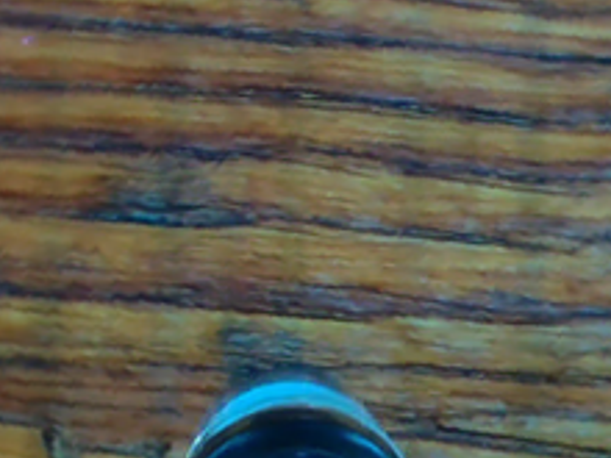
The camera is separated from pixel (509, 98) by 0.42 m.
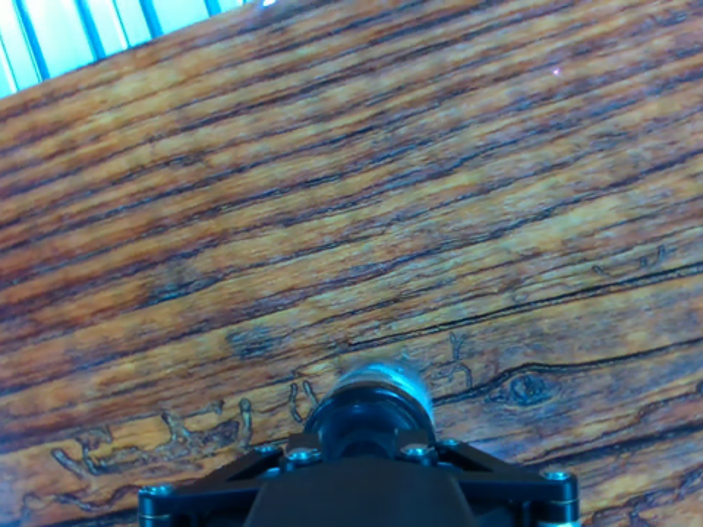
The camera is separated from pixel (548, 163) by 0.40 m.
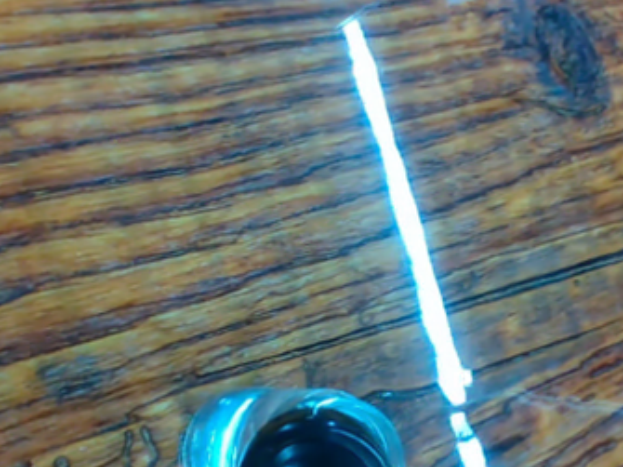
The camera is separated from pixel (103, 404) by 0.40 m.
